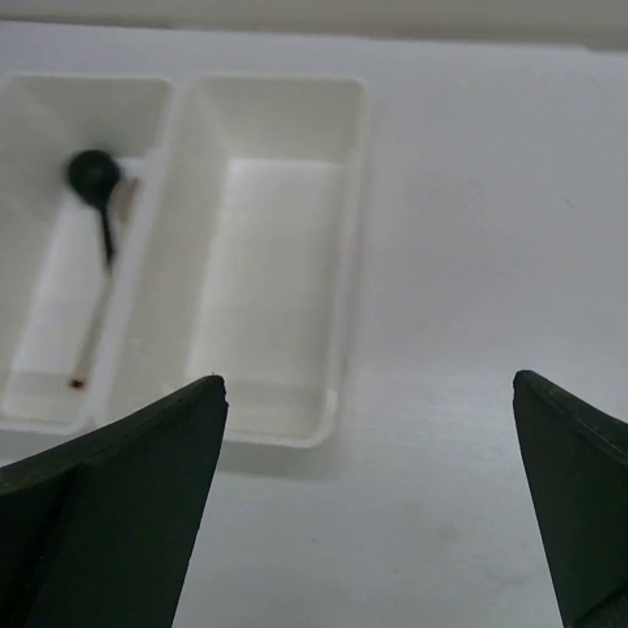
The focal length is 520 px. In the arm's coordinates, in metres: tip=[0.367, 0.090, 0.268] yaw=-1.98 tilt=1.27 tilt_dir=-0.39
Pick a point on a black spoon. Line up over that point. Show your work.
Black spoon: at (92, 173)
Where the gripper would land: (398, 472)
Gap right in the image ≈ -0.256 m
Gap up in the image ≈ 0.243 m
Image right, in the arm's axes = (cos(yaw), sin(yaw)) = (cos(-1.98), sin(-1.98)) = (-0.398, -0.917)
Image up, in the arm's axes = (-sin(yaw), cos(yaw)) = (0.917, -0.398)
Move = gap right · image right + gap up · image up = -0.256 · (-0.398, -0.917) + 0.243 · (0.917, -0.398) = (0.325, 0.138) m
Target = tip + move = (0.367, 0.090) + (0.325, 0.138) = (0.692, 0.228) m
Length of the move = √(0.325² + 0.138²) = 0.353 m
Lined up before moving (within 0.02 m)? 0.353 ≥ 0.02, so no
